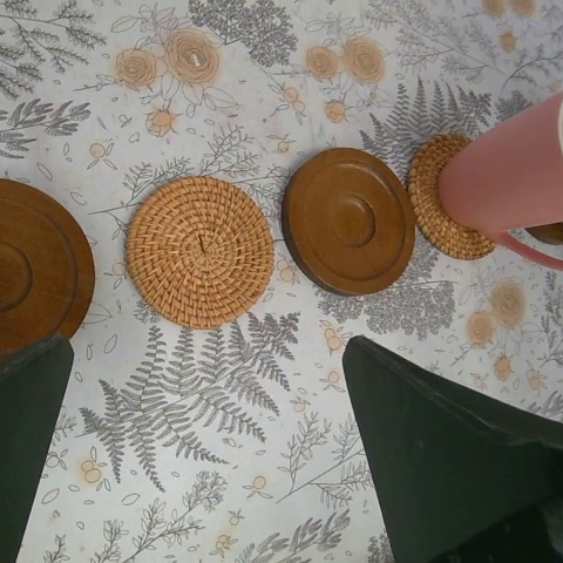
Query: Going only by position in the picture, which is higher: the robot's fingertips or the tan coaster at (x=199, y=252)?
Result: the tan coaster at (x=199, y=252)
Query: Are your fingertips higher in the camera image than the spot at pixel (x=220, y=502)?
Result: yes
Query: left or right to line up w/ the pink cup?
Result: right
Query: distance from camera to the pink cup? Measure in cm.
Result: 29.1
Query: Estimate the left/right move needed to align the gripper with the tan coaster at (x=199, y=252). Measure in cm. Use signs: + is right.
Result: -0.7
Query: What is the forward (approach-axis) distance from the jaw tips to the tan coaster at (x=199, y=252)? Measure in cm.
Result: 12.4
